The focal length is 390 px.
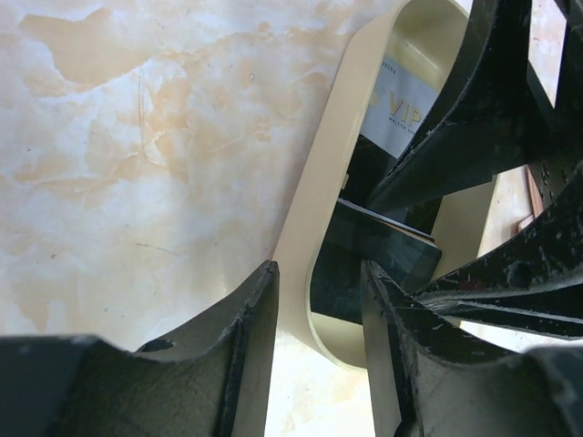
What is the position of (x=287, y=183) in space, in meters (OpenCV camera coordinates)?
(-0.002, -0.018, 0.201)

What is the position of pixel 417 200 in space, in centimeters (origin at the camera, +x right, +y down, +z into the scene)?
(6.5, -0.9, 19.7)

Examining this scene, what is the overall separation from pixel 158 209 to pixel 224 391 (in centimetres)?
12.1

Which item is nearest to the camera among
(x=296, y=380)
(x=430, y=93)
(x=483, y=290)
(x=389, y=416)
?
(x=389, y=416)

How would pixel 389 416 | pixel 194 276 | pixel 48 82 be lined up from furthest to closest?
1. pixel 194 276
2. pixel 48 82
3. pixel 389 416

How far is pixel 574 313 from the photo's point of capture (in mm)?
128

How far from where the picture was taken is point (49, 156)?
6.07 inches

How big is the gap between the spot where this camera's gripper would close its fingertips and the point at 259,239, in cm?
5.3

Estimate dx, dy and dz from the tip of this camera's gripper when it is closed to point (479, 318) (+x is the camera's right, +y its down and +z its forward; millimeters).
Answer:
(68, 22, 9)

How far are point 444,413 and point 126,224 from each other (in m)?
0.146

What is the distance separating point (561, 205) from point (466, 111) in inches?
2.72

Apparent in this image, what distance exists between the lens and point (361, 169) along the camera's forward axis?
0.675ft

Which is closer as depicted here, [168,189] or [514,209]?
[168,189]

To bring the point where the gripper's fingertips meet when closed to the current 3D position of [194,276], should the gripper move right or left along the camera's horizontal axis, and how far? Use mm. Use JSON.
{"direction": "left", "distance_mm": 54}

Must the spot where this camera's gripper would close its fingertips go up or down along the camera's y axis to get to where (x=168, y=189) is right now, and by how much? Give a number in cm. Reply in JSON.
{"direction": "up", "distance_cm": 3.2}

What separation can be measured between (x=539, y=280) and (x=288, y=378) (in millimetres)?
139

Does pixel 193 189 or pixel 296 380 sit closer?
pixel 193 189

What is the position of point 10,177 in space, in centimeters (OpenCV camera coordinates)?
(-10.2, -1.5, 14.9)

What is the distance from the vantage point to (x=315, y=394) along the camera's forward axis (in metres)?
0.210

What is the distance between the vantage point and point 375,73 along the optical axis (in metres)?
0.171

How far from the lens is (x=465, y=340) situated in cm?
7.3

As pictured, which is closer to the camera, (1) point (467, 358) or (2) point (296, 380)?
(1) point (467, 358)

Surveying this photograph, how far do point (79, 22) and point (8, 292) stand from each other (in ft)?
0.347

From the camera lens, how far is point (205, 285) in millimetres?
182

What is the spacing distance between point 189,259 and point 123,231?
0.030 m

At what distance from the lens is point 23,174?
15.1cm

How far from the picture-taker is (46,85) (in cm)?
15.3
